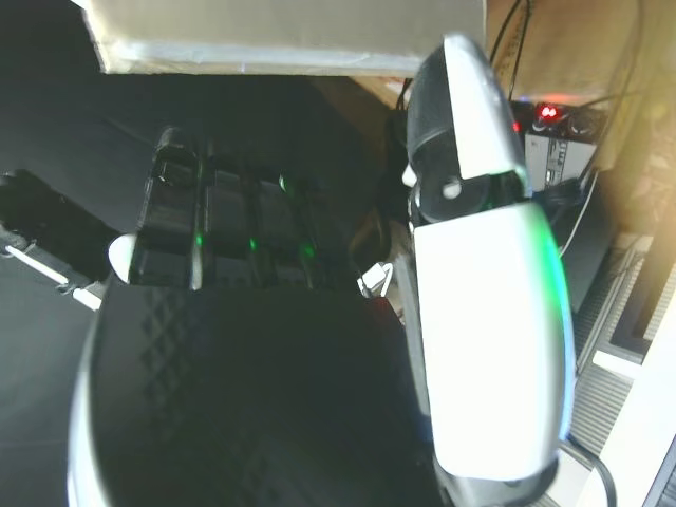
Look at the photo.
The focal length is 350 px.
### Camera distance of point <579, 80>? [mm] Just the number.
458

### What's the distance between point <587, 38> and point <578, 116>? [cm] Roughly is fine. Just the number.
10

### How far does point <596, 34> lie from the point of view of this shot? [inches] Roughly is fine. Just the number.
17

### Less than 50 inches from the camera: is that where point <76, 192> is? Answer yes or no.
Yes.

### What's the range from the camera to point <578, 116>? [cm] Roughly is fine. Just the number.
47

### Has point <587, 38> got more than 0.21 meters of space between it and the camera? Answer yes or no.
Yes.

